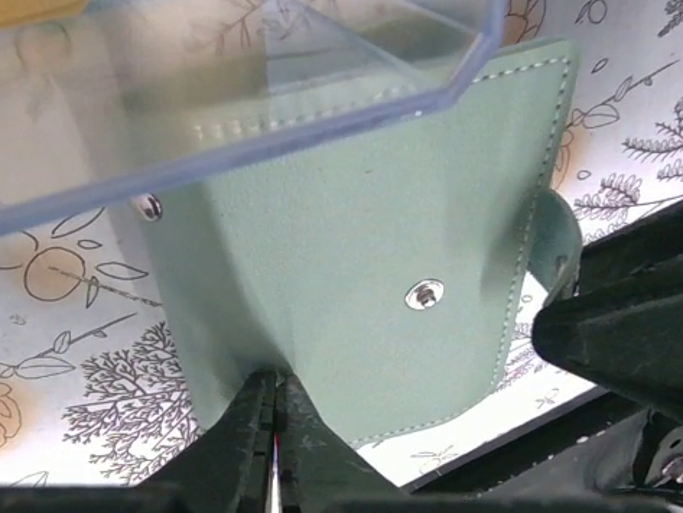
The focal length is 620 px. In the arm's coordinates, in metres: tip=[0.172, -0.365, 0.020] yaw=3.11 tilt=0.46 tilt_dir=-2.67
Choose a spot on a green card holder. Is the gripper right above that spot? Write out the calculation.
Green card holder: pixel (311, 242)
Spot straight below the gripper: (256, 355)
Error right in the image ≈ 0.007 m
Error up in the image ≈ 0.041 m
Image right, in the arm's axes = (cos(yaw), sin(yaw)) = (cos(3.11), sin(3.11)) = (-1.000, 0.032)
Image up, in the arm's axes = (-sin(yaw), cos(yaw)) = (-0.032, -1.000)
Move = error right × image right + error up × image up = 0.007 × (-1.000, 0.032) + 0.041 × (-0.032, -1.000) = (-0.008, -0.041) m
Target = tip + move = (0.172, -0.365) + (-0.008, -0.041) = (0.164, -0.406) m
Distance to move = √((-0.008)² + (-0.041)²) = 0.042 m
Lined up (within 0.02 m)? 0.042 ≥ 0.02, so no
